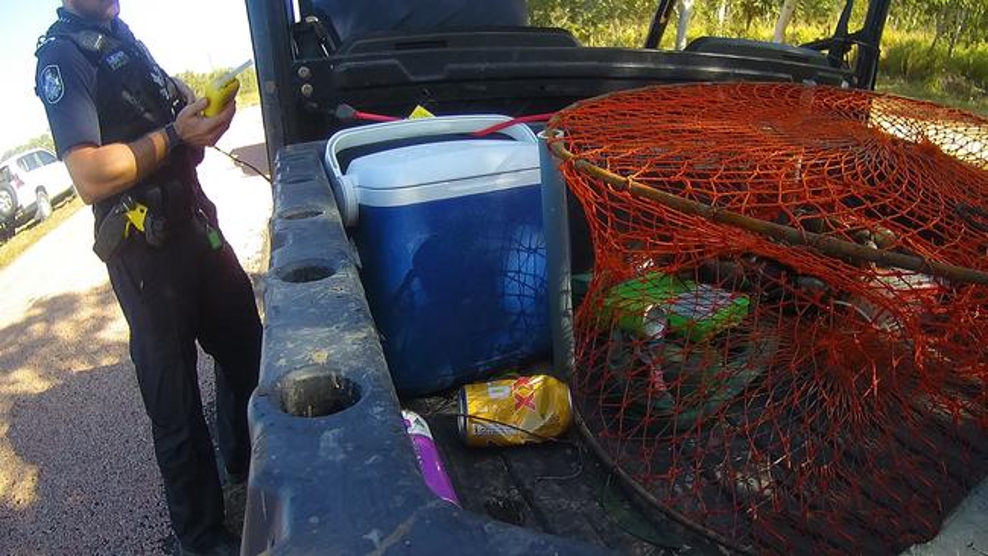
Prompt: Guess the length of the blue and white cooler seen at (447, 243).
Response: 43 centimeters

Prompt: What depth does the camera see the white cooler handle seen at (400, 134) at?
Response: 178 centimeters

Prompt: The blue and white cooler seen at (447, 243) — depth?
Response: 154 centimeters

